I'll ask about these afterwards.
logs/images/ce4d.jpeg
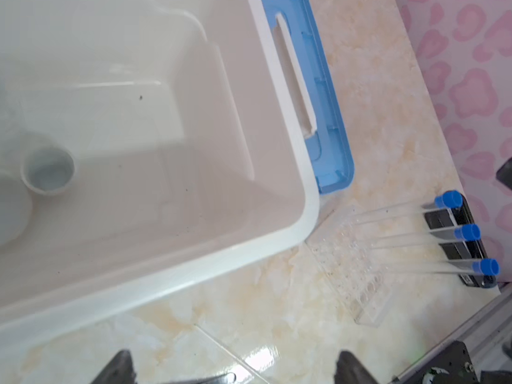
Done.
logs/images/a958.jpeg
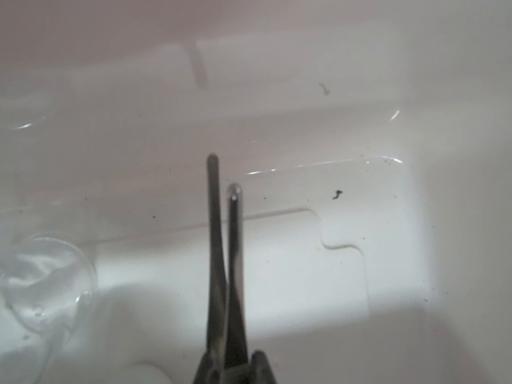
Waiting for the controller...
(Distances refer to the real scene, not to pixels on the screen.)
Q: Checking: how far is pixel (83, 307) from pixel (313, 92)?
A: I'd say 14.4cm.
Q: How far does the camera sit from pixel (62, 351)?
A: Estimated at 13.9cm.
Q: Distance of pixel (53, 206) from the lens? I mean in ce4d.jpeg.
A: Close to 29.3cm.
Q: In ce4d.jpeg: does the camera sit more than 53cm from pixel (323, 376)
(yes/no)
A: no
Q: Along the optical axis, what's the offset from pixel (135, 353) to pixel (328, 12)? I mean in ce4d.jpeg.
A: 25.3cm more distance.
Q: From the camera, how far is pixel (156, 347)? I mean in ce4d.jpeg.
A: I'd say 31.6cm.
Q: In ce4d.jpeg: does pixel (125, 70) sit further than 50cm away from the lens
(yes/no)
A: no
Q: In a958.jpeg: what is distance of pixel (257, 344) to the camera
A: 15.2cm from the camera.
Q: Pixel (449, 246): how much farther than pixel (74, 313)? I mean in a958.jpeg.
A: Approximately 2.2cm.
